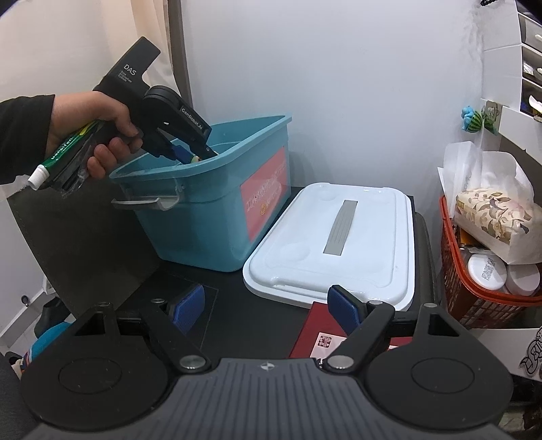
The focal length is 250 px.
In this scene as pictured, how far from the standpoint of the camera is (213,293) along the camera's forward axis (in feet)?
0.959

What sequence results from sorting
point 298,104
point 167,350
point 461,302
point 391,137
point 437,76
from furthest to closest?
point 298,104 > point 391,137 > point 437,76 > point 461,302 > point 167,350

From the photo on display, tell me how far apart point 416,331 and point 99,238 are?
0.373 m

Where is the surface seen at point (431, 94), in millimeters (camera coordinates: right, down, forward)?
(282, -232, 319)

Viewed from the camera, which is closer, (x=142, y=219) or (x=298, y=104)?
(x=142, y=219)

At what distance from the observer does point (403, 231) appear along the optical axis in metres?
0.300

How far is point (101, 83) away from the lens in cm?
16.6

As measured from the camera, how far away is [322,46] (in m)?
0.361

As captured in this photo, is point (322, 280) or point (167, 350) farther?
point (322, 280)

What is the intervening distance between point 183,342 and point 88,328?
39 mm

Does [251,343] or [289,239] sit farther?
[289,239]

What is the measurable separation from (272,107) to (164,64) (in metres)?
0.250

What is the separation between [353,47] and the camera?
0.338 meters

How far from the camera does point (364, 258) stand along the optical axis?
27.3cm

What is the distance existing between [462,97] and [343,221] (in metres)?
0.319

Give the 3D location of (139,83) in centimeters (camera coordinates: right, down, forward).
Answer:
(-12.8, -14.5, 19.5)

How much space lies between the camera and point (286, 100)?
454 mm

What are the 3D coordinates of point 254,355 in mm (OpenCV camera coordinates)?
(-13, 118, 215)

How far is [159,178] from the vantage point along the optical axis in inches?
9.36

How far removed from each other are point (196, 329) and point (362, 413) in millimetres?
242

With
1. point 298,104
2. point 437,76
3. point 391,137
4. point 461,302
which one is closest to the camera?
point 461,302

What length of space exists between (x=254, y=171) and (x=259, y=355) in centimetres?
21.0

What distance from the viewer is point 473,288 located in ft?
0.589
